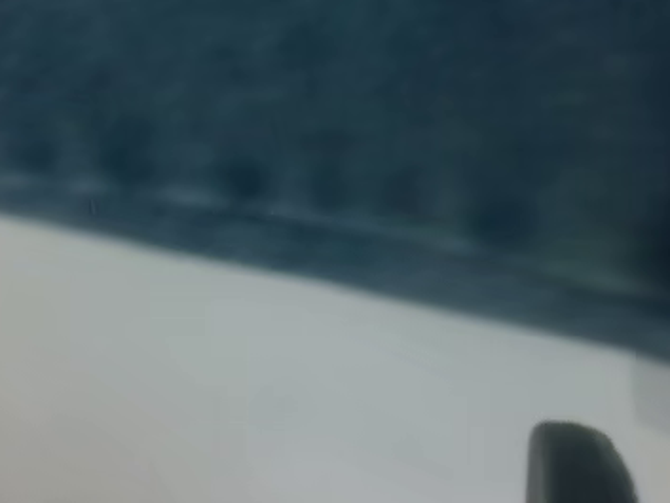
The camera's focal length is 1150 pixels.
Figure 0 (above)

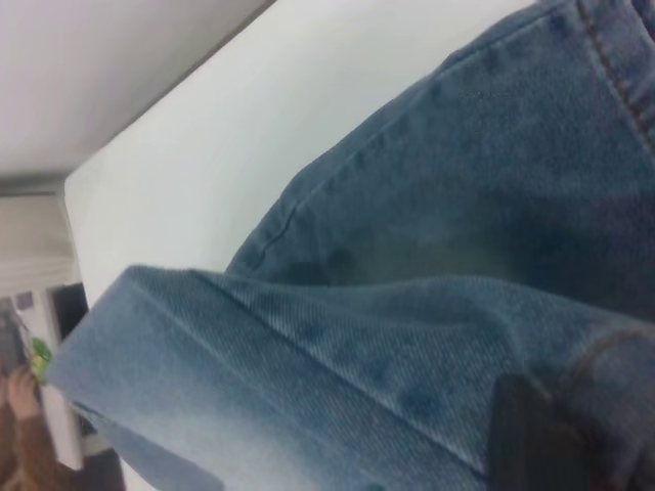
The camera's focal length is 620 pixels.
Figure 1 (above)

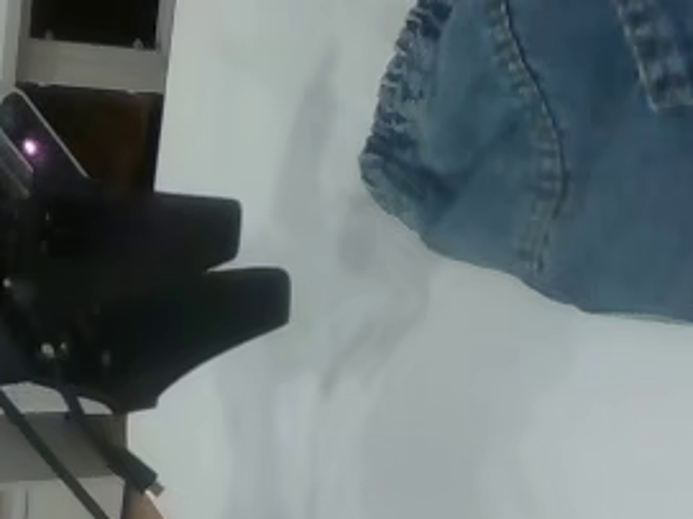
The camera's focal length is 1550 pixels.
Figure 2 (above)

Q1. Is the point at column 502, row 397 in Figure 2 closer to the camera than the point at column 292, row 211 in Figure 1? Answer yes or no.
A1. No

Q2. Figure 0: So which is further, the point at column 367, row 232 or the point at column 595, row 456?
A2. The point at column 367, row 232

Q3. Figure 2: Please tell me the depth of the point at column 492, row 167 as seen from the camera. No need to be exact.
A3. 452 millimeters

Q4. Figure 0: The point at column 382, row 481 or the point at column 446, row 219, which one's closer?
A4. The point at column 446, row 219

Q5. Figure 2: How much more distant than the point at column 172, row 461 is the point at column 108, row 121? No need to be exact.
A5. 1123 millimeters

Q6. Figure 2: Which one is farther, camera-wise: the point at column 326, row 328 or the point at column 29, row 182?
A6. The point at column 326, row 328

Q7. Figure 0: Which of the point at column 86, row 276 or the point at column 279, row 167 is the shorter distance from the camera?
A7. The point at column 279, row 167

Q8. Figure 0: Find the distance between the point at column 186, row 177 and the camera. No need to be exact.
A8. 149 millimeters

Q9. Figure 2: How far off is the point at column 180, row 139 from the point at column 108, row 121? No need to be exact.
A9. 1148 millimeters

